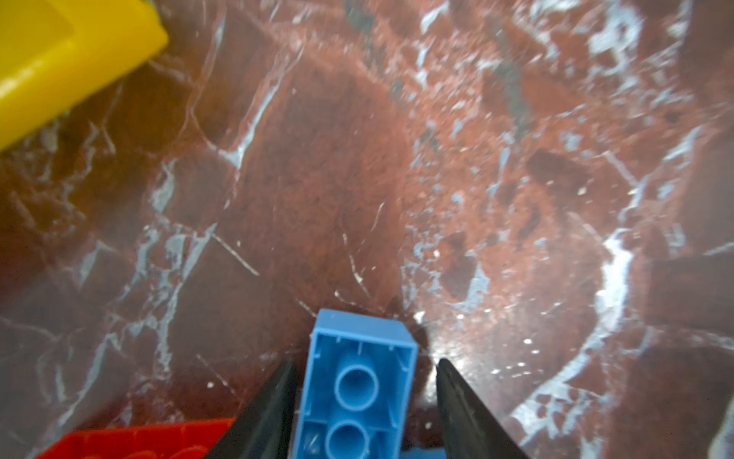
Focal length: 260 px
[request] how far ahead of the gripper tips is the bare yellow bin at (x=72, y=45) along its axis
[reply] approx. 1.0 cm
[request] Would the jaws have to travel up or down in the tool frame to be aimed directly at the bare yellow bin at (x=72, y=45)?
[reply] up
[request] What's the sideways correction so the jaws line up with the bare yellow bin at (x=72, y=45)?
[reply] left 6.9 cm
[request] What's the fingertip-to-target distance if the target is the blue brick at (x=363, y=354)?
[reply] approx. 2.0 cm
